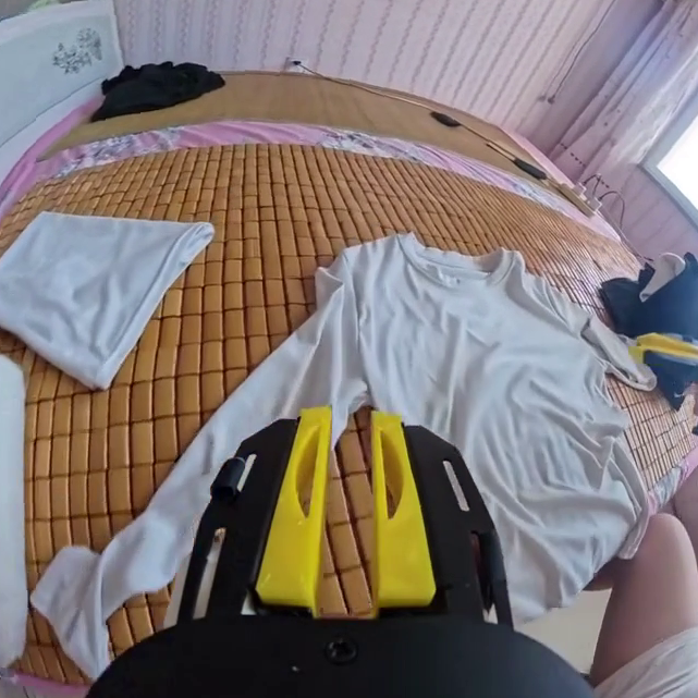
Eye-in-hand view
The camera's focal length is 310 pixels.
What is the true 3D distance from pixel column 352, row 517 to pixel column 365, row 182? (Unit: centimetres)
about 58.4 cm
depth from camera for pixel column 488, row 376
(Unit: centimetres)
about 36.3 cm
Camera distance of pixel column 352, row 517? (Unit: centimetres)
about 24.1 cm
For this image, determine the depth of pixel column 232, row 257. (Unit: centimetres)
about 37.7 cm
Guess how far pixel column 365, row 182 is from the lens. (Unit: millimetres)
about 574 mm
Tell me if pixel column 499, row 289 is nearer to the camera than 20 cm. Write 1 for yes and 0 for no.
0
